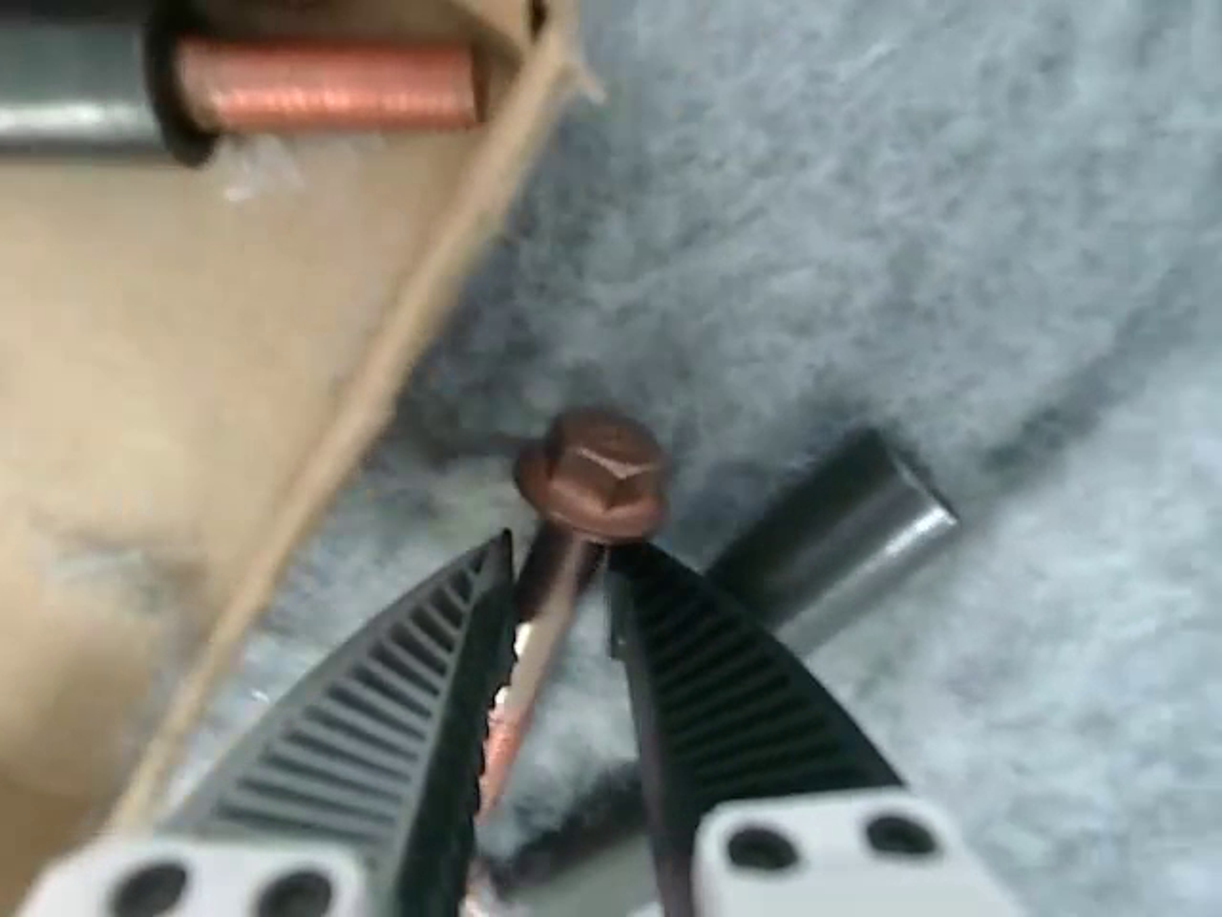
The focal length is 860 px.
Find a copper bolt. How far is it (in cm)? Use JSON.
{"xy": [249, 86], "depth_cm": 10.9}
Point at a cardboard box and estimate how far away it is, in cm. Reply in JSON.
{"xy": [214, 329], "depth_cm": 13.2}
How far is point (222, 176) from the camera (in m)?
0.123
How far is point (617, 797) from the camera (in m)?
0.156
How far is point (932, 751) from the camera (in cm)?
14.6
